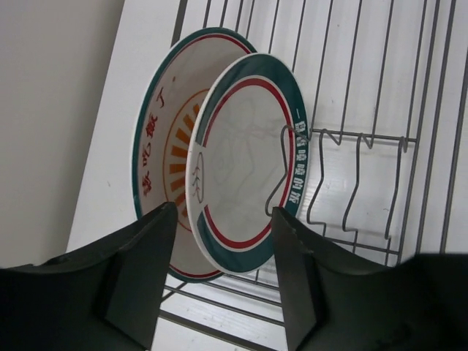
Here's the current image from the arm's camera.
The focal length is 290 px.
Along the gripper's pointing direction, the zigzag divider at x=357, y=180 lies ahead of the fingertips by 110 mm.
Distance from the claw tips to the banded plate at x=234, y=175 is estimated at 85 mm.
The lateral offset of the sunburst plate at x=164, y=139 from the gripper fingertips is 40 mm left.
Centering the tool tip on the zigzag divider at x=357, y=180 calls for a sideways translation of 136 mm right.
